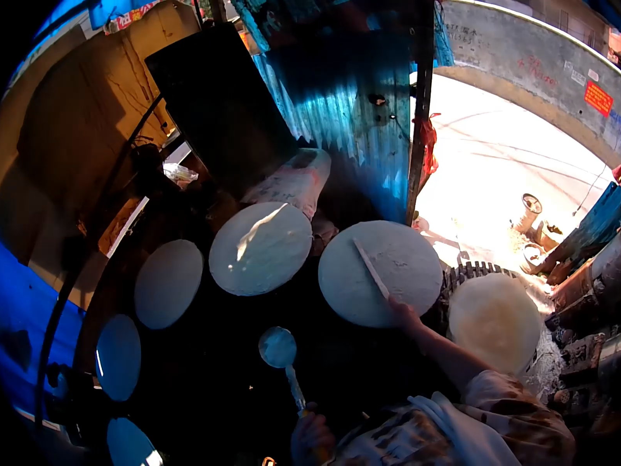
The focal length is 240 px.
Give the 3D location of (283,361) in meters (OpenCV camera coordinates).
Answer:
(-0.070, 0.298, 0.496)

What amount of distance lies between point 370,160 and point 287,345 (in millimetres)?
1020

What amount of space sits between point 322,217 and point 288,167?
19.82 inches

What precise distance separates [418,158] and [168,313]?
4.221 ft

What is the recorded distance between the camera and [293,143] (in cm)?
131.6

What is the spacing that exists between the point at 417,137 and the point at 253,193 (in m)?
0.87

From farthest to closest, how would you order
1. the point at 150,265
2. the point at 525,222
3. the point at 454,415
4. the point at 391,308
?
1. the point at 525,222
2. the point at 150,265
3. the point at 391,308
4. the point at 454,415

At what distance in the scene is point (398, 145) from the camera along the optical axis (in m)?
1.04

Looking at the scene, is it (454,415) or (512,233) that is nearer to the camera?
(454,415)

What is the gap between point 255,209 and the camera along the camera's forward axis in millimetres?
886

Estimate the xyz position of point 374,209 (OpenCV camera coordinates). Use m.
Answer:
(0.395, -0.150, 1.440)

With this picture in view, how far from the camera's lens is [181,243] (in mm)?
857

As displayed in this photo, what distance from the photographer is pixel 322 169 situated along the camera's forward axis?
4.065 feet

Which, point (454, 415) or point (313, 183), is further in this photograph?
point (313, 183)

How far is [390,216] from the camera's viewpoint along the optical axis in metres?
1.42

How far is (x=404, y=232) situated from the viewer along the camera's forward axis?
2.523 ft

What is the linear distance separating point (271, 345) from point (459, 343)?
1.752 ft

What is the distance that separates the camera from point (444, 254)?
1.52 meters

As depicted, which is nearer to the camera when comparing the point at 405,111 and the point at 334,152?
the point at 405,111

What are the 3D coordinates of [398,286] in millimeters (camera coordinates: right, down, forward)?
(251, 153, 636)

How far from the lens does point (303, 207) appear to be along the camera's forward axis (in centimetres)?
107.8

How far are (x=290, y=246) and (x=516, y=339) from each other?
82.6 cm

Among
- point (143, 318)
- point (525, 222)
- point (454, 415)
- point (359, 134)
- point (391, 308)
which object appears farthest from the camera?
point (525, 222)
